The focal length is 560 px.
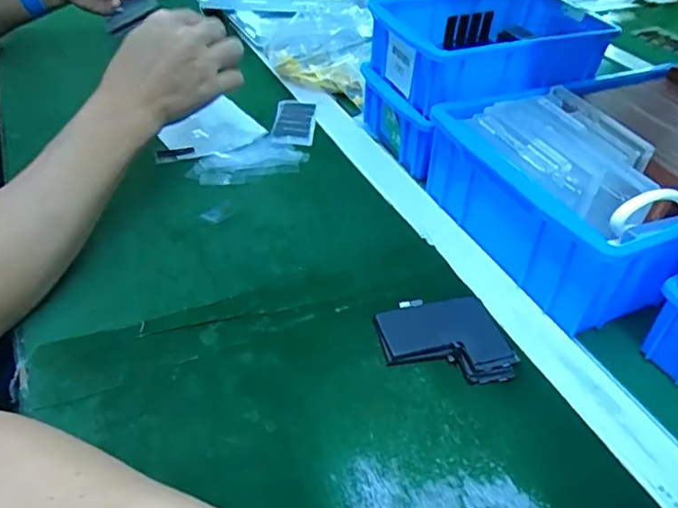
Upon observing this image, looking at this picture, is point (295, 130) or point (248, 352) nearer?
point (248, 352)

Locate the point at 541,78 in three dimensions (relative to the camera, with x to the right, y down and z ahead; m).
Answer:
(0.187, -0.161, 0.518)

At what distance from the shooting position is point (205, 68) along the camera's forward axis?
1.484 ft

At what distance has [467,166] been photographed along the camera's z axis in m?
0.44

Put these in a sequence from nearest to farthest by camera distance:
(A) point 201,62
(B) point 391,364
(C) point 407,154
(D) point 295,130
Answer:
(B) point 391,364 → (A) point 201,62 → (C) point 407,154 → (D) point 295,130

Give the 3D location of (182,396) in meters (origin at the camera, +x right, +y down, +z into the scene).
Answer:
(-0.093, 0.085, 0.332)

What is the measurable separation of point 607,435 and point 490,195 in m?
0.18

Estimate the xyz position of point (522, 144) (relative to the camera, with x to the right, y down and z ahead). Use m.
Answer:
(0.143, -0.085, 0.440)

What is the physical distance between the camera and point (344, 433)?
31.9cm

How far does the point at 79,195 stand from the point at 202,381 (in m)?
0.15

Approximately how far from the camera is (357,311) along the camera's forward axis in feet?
1.28

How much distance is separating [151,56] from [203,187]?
118 mm

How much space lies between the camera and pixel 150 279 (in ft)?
1.32

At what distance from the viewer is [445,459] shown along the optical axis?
311 mm

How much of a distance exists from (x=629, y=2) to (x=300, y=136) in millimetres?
798

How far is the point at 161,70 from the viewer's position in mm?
436

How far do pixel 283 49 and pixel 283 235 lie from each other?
32.7cm

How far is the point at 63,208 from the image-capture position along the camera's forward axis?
374 millimetres

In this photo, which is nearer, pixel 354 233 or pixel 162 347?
pixel 162 347

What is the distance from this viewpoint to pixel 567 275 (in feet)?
1.23

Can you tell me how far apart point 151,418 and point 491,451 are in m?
0.19

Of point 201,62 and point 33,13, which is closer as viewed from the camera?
point 201,62

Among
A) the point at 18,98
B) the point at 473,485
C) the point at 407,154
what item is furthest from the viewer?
the point at 18,98
